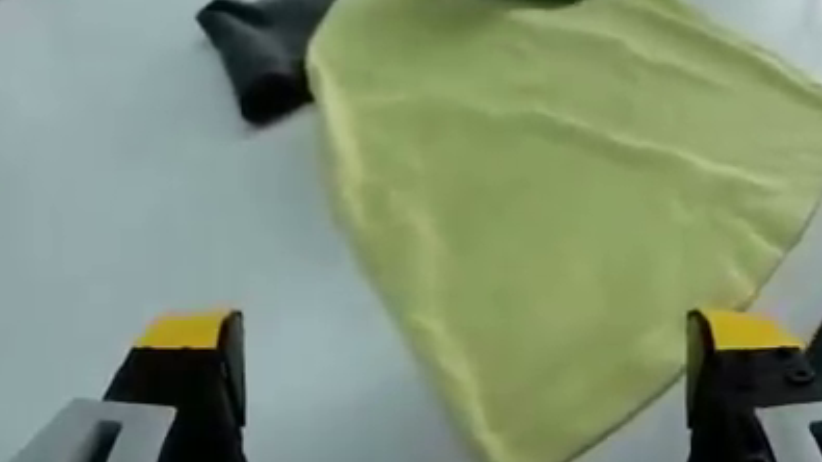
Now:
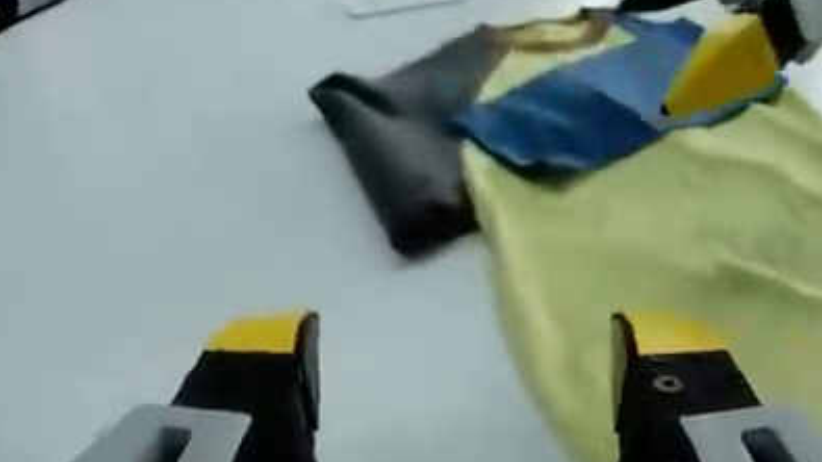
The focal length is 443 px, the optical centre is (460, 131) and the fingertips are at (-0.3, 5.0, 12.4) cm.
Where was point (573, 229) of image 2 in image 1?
[397, 97]
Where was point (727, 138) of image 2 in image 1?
[566, 17]
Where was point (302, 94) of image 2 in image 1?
[192, 20]
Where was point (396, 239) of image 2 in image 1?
[248, 113]
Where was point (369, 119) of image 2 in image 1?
[240, 30]
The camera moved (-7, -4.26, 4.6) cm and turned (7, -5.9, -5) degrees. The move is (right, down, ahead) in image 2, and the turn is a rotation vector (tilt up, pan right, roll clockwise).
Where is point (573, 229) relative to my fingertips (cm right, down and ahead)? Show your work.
In image 1: (397, 97)
Lens distortion: small
With the camera's turn undone = (397, 97) rotated by (-7, 5.9, 5) degrees = (444, 148)
Disparity in x = 444 - 573 = -129 px
Pixels from centre = 444 - 460 = -16 px
Depth = (focal length * move right - pixels from centre * move ahead) / disparity = (443 * (-7) - (-16) * 4.6) / (-129) = (-3101 - (-73.6)) / (-129) = -3027.4 / (-129) = 23.5 cm
Right of the camera ≈ 6.2 cm
Down from the camera ≈ 5.4 cm
From the fingertips = (right, down, depth) - fingertips = (6.2, 5.4, 23.5) - (-0.3, 5.0, 12.4) = (6.5, 0.4, 11.1) cm
Would the fingertips close on that exact spot? no
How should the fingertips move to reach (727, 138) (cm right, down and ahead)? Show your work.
In image 1: (566, 17)
Lens distortion: too large to triangulate
Depth by eye ≈ 28.2 cm
Right of the camera ≈ 19.5 cm
Down from the camera ≈ 0.5 cm
From the fingertips = (right, down, depth) - fingertips = (19.5, 0.5, 28.2) - (-0.3, 5.0, 12.4) = (19.8, -4.5, 15.8) cm
Would the fingertips close on that exact spot? no
